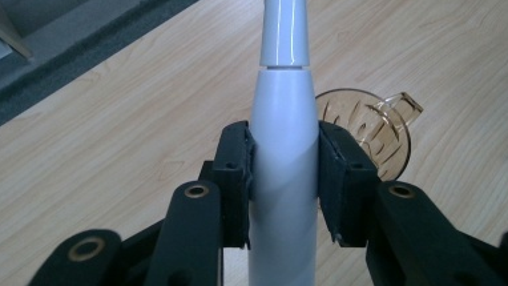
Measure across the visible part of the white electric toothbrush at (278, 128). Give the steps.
Physical size ≈ 2.2 cm
Endpoints: (250, 128), (318, 129)
Size in the image = √((318 - 250)² + (129 - 128)²) = 68 px
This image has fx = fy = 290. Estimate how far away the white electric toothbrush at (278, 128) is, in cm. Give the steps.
Depth = focal length · physical size / size in the image = 290 · 2.2 / 68 = 9.4 cm
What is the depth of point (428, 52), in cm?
33.8
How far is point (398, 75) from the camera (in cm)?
32.8
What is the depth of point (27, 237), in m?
0.286
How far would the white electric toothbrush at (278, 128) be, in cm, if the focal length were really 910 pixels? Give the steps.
Depth = focal length · physical size / size in the image = 910 · 2.2 / 68 = 29.4 cm
